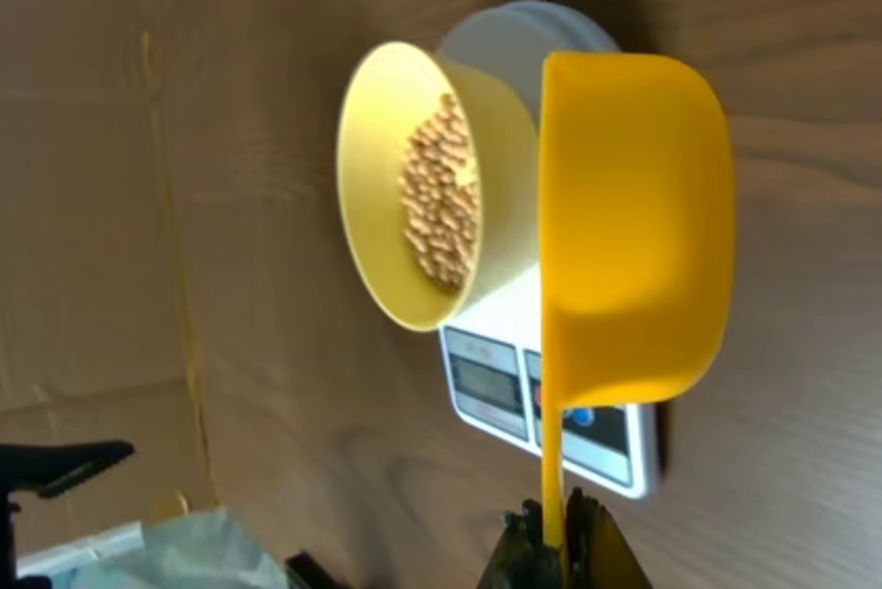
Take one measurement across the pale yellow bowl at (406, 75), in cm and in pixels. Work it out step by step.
Actual span ~ 10.8 cm
Edge pixels: (436, 57), (436, 327)
Apparent span = 327 - 57 = 270 px
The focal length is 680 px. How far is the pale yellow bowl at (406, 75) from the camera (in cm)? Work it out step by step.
Distance from the camera = focal length * actual span / apparent span = 680 * 10.8 / 270 = 27.2 cm
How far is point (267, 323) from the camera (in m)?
0.701
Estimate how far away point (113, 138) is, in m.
0.887
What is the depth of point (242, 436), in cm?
85.1
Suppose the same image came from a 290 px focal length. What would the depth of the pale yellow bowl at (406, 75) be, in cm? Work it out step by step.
Distance from the camera = focal length * actual span / apparent span = 290 * 10.8 / 270 = 11.6 cm
